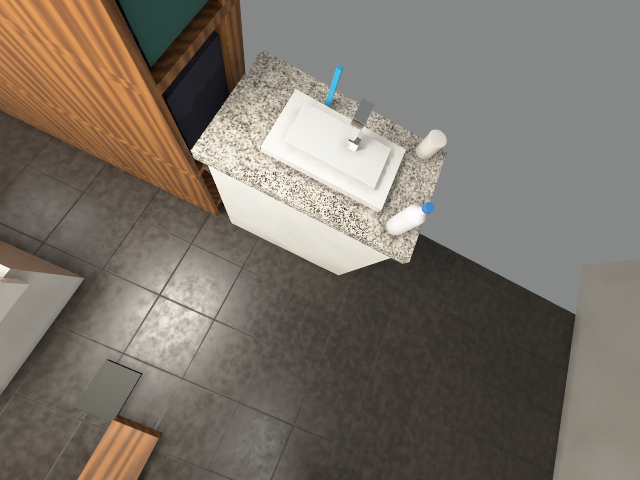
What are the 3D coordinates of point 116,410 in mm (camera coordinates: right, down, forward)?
(-1069, 895, 1396)

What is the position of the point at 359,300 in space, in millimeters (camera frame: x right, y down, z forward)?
(270, 414, 1820)

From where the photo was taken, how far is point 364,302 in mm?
1824

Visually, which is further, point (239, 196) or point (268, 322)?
point (268, 322)

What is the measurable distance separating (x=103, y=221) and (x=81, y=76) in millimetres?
1075

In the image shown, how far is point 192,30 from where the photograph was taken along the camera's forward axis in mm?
779

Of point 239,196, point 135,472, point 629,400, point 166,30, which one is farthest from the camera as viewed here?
point 629,400

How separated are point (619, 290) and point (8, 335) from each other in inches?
146.18

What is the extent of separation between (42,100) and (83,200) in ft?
2.103

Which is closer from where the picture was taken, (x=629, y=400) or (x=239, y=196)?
(x=239, y=196)

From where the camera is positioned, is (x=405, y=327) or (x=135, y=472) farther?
(x=405, y=327)

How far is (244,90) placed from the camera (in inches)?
38.97

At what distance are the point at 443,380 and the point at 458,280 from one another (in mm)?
712

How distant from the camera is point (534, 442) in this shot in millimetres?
1856

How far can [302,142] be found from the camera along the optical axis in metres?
0.925

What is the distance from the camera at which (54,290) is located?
134.6 centimetres

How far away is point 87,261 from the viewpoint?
1.539 metres

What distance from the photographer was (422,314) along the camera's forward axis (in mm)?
1892

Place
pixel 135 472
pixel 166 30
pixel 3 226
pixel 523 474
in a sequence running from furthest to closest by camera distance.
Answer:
pixel 523 474 > pixel 3 226 > pixel 135 472 > pixel 166 30

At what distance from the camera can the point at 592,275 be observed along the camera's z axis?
2180 millimetres

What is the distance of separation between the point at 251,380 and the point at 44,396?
1034 millimetres

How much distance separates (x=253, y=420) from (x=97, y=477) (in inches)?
29.52

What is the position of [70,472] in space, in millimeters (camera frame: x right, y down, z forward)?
(-1244, 1159, 1326)
